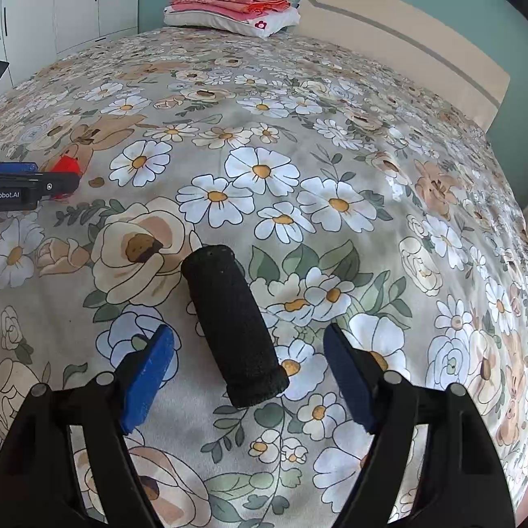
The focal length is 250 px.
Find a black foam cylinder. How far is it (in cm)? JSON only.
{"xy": [233, 325], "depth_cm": 11.7}
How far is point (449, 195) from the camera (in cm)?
28.9
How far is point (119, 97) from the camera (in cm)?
30.4
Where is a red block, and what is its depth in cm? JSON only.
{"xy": [65, 164], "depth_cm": 18.7}
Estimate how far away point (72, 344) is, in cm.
12.4
